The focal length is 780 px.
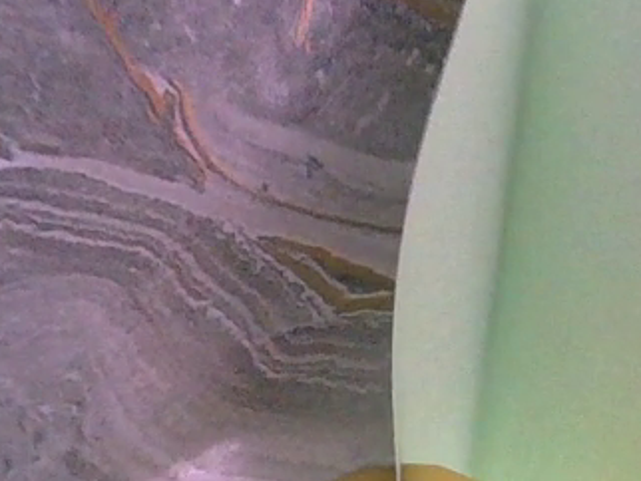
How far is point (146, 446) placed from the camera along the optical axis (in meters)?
0.101

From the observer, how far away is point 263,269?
0.328 ft

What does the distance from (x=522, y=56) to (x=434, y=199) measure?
0.024 m

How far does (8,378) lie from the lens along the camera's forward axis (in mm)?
92

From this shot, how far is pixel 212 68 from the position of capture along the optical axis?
91 mm

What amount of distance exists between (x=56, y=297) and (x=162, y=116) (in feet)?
0.078

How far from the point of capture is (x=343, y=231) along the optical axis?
0.337ft

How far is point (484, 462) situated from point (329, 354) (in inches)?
1.38

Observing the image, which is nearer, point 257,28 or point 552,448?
point 257,28

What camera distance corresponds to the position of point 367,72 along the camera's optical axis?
9.8 cm

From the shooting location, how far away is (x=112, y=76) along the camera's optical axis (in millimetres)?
87

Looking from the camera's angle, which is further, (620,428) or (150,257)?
(620,428)

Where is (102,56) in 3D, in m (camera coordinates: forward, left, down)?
(0.086, 0.024, -0.020)

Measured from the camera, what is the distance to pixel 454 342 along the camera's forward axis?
116mm

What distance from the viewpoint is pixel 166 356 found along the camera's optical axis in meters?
0.099

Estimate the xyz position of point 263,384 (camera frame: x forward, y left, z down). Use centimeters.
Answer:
(10.5, 0.7, 1.9)

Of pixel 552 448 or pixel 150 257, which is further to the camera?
pixel 552 448

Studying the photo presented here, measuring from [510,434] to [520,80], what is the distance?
0.055m

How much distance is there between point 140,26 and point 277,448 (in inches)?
2.27

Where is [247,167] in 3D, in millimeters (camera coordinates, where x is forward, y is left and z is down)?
(96, 9, -9)

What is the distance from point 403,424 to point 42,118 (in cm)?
6.5
